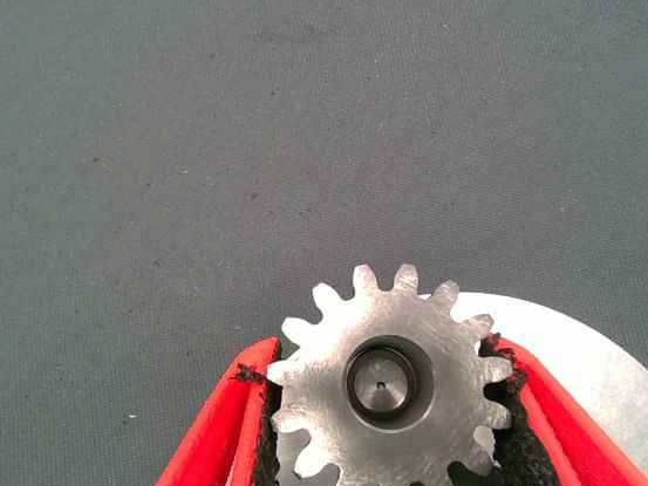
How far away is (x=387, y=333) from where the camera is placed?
0.075 meters

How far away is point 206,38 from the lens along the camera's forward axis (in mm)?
145

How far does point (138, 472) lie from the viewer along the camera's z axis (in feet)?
0.424

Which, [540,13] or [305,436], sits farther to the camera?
[540,13]

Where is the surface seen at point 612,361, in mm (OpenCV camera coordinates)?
(79, 33, 120)

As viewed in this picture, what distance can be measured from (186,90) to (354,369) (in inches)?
4.18

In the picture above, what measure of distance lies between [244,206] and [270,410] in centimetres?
7.3

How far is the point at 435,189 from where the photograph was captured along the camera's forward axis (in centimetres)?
13.6

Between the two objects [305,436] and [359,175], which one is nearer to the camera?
[305,436]

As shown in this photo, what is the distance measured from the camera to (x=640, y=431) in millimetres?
116

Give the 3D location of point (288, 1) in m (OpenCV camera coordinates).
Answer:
(-0.011, -0.079, 0.146)

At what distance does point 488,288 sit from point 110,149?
122 mm

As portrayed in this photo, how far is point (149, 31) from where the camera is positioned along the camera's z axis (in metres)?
0.146

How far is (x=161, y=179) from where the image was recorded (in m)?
0.139

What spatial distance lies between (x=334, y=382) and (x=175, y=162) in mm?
94

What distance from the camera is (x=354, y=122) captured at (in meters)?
0.139

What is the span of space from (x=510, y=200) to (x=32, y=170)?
14.7 centimetres

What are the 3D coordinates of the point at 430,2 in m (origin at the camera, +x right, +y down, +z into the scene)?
(0.035, -0.079, 0.143)

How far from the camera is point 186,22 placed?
0.478ft

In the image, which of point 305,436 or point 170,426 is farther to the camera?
point 170,426

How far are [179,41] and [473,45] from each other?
9.5cm
